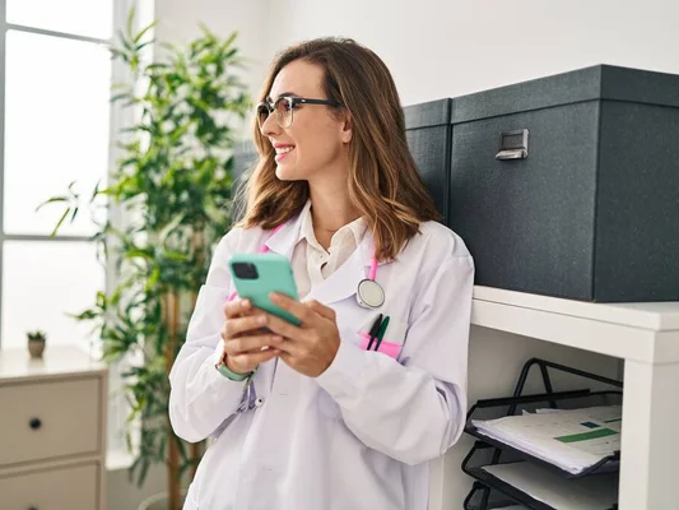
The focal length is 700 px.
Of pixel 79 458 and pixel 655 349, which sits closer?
pixel 655 349

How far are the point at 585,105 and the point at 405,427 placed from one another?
0.57 meters

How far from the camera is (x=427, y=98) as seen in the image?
6.88 ft

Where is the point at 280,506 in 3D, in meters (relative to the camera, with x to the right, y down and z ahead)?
(-0.10, 0.44, 1.24)

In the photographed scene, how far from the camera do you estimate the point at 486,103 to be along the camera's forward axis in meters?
1.18

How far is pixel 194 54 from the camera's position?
8.33ft

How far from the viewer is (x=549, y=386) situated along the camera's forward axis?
1.31 m

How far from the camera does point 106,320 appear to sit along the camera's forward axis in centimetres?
291

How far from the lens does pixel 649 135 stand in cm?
101

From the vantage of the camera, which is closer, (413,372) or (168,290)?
(413,372)

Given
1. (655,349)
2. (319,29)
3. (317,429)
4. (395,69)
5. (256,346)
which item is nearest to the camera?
(655,349)

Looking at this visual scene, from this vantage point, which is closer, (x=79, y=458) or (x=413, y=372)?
(x=413, y=372)

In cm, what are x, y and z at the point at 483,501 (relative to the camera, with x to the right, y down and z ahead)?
(24, 41, 118)

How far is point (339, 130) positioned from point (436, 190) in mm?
219

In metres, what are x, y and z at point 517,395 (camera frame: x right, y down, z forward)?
(0.32, 0.25, 1.27)

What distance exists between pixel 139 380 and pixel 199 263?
0.53 meters

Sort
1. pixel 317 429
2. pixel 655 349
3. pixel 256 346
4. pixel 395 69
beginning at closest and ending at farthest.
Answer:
pixel 655 349, pixel 256 346, pixel 317 429, pixel 395 69

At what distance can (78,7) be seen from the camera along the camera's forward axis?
9.46ft

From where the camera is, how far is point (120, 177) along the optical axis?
2737 millimetres

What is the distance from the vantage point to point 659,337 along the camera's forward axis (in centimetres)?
86

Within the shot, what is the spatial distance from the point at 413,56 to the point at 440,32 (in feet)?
0.46

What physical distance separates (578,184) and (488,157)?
0.70ft

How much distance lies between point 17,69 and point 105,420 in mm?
1445
